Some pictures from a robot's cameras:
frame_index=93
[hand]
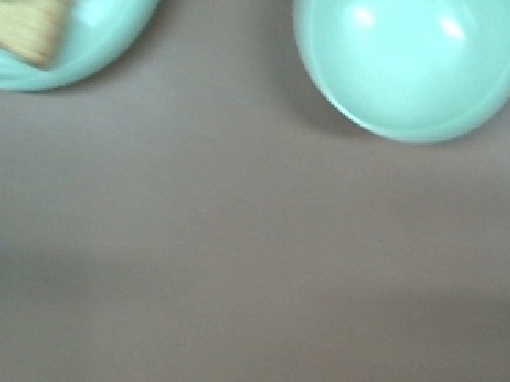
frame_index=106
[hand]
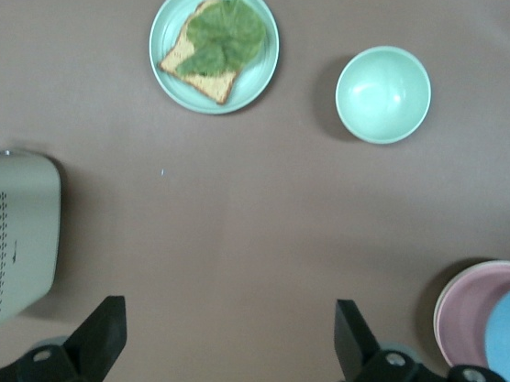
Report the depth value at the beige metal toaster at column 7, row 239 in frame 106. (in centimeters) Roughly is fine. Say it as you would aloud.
Forty-seven centimetres.
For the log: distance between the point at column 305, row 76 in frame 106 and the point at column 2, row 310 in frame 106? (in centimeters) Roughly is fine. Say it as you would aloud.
Fifty-five centimetres.
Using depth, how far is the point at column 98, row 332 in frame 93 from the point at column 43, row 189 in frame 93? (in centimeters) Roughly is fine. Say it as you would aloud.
Eleven centimetres.
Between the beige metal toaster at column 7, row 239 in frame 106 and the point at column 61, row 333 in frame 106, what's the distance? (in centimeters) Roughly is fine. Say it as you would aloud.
Twenty-four centimetres.
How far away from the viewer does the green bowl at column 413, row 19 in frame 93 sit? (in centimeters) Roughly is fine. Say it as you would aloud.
Forty centimetres.
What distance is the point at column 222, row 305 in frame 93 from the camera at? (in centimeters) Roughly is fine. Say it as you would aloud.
Forty-four centimetres.
